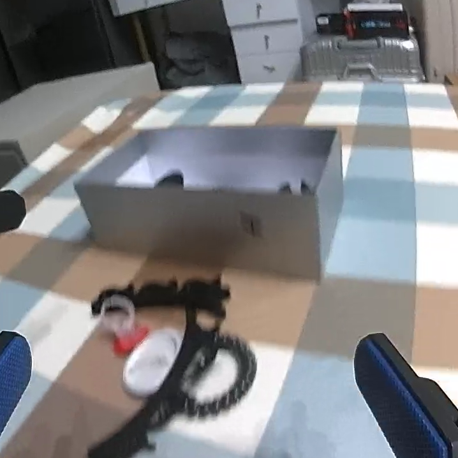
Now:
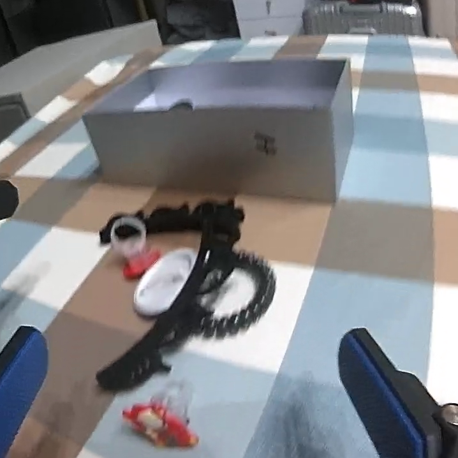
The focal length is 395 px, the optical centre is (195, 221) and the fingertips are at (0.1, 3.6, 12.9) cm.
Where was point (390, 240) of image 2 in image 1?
[372, 320]
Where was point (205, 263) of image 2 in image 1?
[188, 351]
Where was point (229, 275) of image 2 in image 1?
[214, 357]
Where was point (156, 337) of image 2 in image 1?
[143, 418]
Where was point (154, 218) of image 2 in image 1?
[143, 294]
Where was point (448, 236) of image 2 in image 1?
[429, 316]
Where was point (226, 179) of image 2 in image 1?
[214, 254]
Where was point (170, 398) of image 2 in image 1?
out of view
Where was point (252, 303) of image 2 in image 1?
[233, 388]
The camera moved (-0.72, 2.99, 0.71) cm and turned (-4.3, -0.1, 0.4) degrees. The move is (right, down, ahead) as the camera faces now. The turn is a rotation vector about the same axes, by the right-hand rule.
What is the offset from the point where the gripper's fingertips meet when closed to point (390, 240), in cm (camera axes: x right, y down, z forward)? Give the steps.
Match in image 1: (372, 320)
Lens distortion: too large to triangulate
Depth by eye: about 19.7 cm
Right of the camera: about 10.7 cm
Down from the camera: about 1.0 cm
From the fingertips = (right, down, depth) - fingertips = (10.7, 1.0, 19.7) - (0.1, 3.6, 12.9) = (10.6, -2.6, 6.8) cm
If I closed now, would that point be between the fingertips? no
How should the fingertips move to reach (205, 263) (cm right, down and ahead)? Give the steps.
Match in image 1: (188, 351)
Lens distortion: too large to triangulate
Depth by eye: about 18.6 cm
Right of the camera = (x - centre x) * depth / focal length = (205 - 195) * 18.6 / 395 = 0.5 cm
Down from the camera = (y - centre y) * depth / focal length = (263 - 221) * 18.6 / 395 = 2.0 cm
From the fingertips = (right, down, depth) - fingertips = (0.5, 2.0, 18.6) - (0.1, 3.6, 12.9) = (0.4, -1.6, 5.7) cm
If I closed now, would that point be between the fingertips? no
